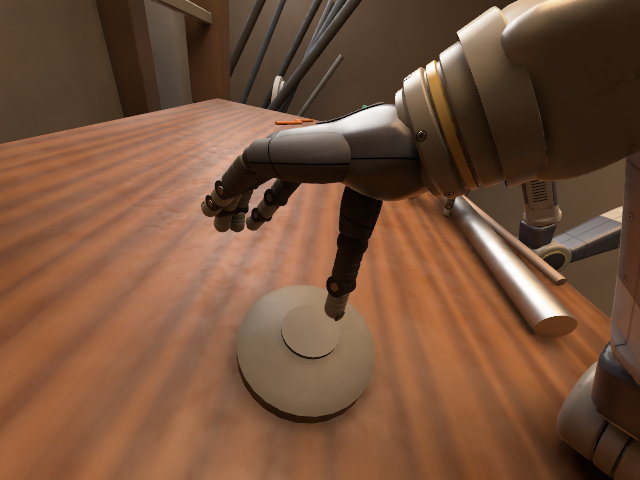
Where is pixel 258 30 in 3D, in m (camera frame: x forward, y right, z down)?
(2.381, -0.617, -2.102)

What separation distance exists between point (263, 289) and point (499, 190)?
3.393m

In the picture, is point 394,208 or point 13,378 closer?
point 13,378

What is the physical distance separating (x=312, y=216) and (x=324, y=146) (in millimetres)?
382

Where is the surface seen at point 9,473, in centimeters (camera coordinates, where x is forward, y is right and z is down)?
(14.8, -19.4, 14.6)

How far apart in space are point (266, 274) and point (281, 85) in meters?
2.225

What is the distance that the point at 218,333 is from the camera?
0.814 feet

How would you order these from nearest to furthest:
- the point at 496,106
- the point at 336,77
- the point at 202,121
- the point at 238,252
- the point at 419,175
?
the point at 496,106, the point at 419,175, the point at 238,252, the point at 202,121, the point at 336,77

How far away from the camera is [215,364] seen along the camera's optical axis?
22.3 cm

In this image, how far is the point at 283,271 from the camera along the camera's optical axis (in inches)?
13.46

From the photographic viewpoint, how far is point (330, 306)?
18.2 cm

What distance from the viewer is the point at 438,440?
8.21 inches

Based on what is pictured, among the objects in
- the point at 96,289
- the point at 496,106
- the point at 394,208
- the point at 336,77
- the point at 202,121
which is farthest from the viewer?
the point at 336,77

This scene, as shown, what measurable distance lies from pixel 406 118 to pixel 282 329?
0.209 metres

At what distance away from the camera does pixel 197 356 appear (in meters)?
0.226

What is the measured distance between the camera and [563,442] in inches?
8.95

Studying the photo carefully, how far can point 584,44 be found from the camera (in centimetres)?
6.1

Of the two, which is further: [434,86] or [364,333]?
[364,333]

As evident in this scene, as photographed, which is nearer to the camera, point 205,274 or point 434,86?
point 434,86

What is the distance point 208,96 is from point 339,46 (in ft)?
5.662

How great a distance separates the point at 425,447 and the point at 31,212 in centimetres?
56.3

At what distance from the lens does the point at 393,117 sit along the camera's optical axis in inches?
3.87

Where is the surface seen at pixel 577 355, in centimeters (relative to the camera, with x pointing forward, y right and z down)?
(32.2, 34.9, 15.6)
